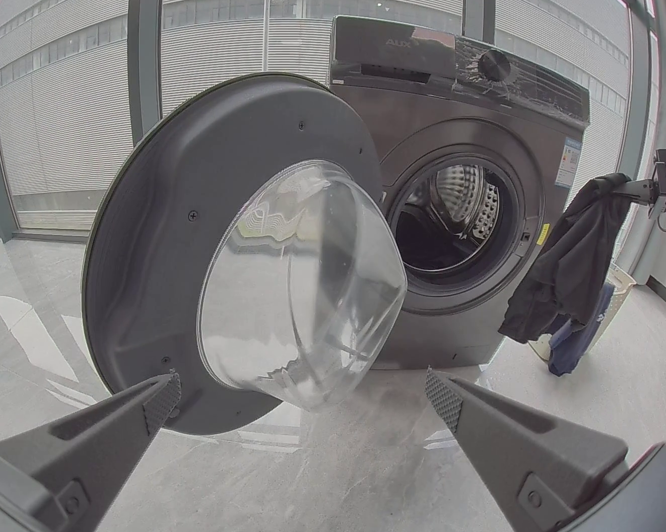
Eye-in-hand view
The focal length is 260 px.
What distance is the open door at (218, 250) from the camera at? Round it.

19 centimetres

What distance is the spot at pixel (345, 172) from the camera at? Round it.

30 centimetres

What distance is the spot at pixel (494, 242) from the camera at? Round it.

58 centimetres

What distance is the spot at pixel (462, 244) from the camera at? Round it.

72 centimetres

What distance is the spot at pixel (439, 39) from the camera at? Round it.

33 centimetres

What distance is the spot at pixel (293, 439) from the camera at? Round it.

49 centimetres

